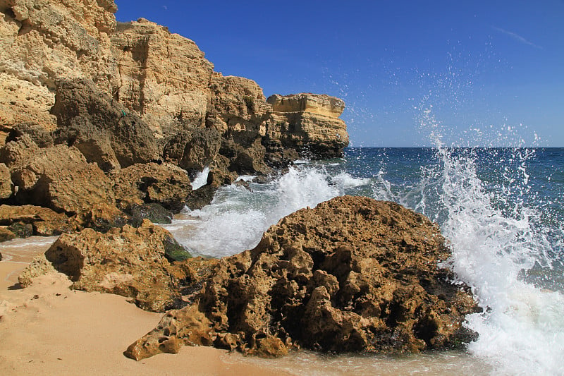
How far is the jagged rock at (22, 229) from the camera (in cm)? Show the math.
Opposite edges: (7, 228), (32, 228)
Physical size ≈ 37.5 cm
Apparent size = 32 − 7 = 25 px
Focal length ≈ 340 px
Distance = focal length × physical size ÷ apparent size = 340 × 37.5 ÷ 25 = 510.0 cm
